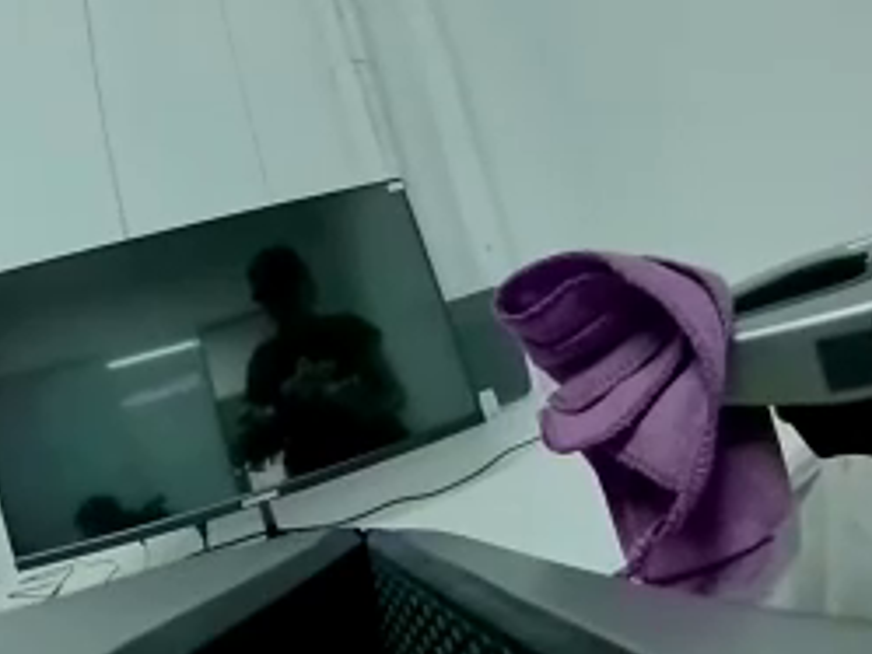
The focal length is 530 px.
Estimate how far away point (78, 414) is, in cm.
58.5
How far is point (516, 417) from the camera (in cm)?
96.4
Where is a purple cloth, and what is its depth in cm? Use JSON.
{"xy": [649, 403], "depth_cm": 15.6}
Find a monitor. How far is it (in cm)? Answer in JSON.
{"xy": [166, 379], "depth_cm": 62.3}
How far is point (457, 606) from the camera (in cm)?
7.7
